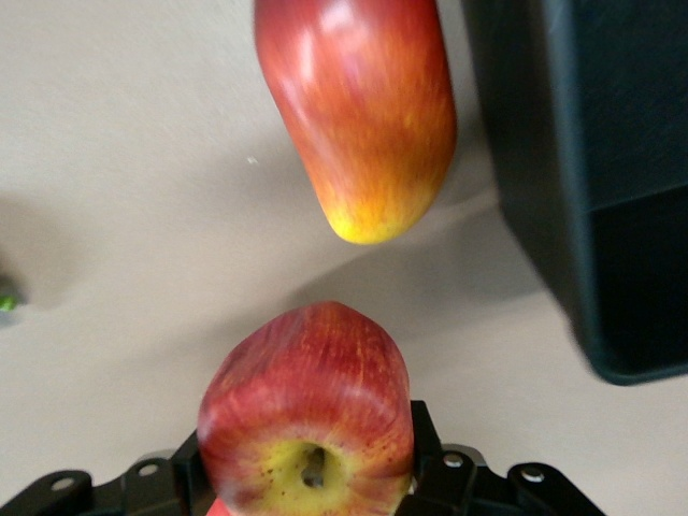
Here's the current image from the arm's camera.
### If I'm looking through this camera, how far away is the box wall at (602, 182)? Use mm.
192 mm

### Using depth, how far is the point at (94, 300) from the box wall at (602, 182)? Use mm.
262 mm

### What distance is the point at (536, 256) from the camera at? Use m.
0.157 m

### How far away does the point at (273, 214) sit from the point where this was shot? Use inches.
7.9 in

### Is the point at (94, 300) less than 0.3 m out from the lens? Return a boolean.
true

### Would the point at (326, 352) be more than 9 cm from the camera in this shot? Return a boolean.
true

